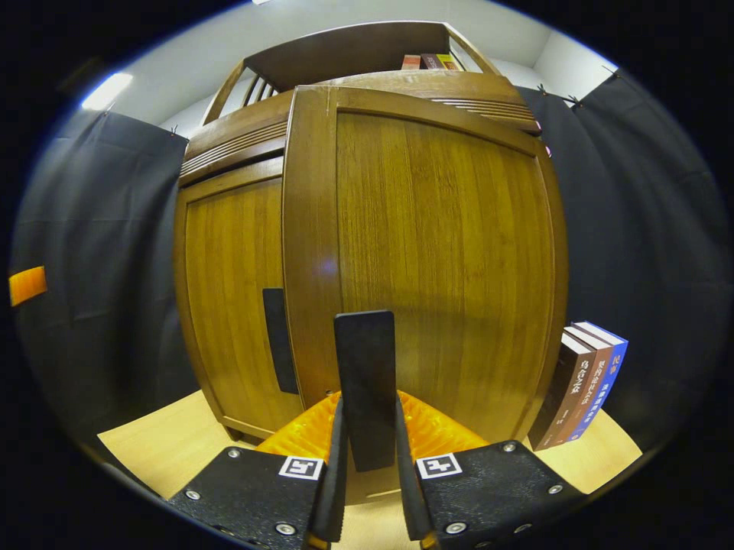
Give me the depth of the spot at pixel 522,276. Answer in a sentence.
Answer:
That's 20.3 cm.
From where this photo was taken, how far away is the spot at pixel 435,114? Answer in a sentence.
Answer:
The camera is 16.8 cm from the spot at pixel 435,114.
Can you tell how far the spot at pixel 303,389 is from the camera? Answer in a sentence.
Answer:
That's 14.8 cm.
